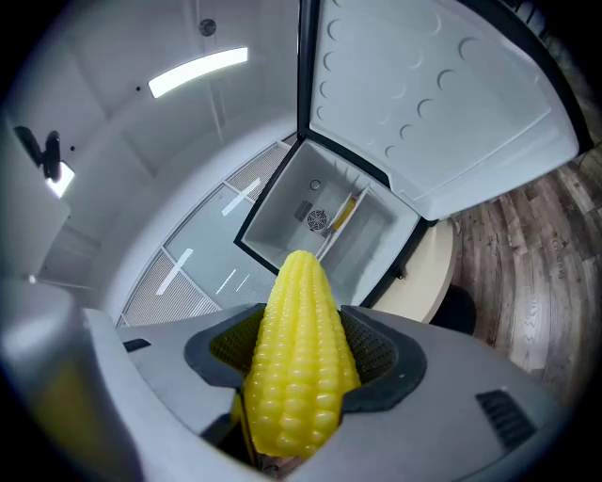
Tell me the distance from the viewpoint to the corn at pixel (299,362).
Options: 7.7 cm | 5.5 cm
5.5 cm
Need to know the nearer one: the spot at (244,131) or the spot at (314,232).
Options: the spot at (244,131) | the spot at (314,232)
the spot at (314,232)
Is distance camera to the spot at (173,264) smaller than 200 cm?
Options: No | Yes
Yes
how far between the spot at (244,131) and the corn at pixel (299,362)
Options: 135.0 cm | 289.6 cm | 621.5 cm
289.6 cm
Where along the depth axis is the spot at (179,217), counting from the camera?
Options: 141.2 cm | 485.0 cm | 76.2 cm | 261.7 cm
141.2 cm
Checking: how far is the spot at (282,304) from my camera right now?
Options: 33.1 cm | 14.1 cm | 21.6 cm | 9.2 cm
9.2 cm
How far is the spot at (272,128) from me, looking through this camera?
Options: 308.8 cm | 147.0 cm | 213.1 cm | 101.4 cm
213.1 cm
Tell me if the spot at (278,290) is beyond 5.1 cm from the camera.
Options: No | Yes
Yes
